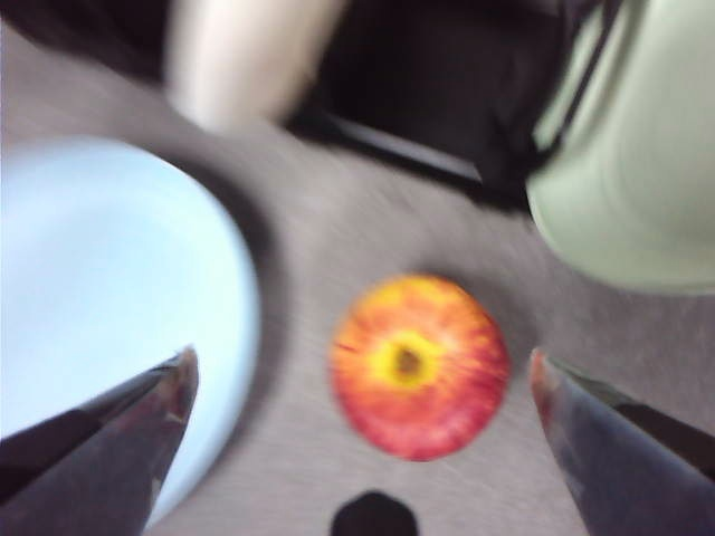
What is the depth value of the plate at pixel (127, 267)? Answer in centimetres.
The z-distance from the camera to the plate at pixel (127, 267) is 27.4 cm.
Is the plate at pixel (127, 267) to the gripper's left or to its right?
To grasp the plate at pixel (127, 267), the jaws have to slide left.
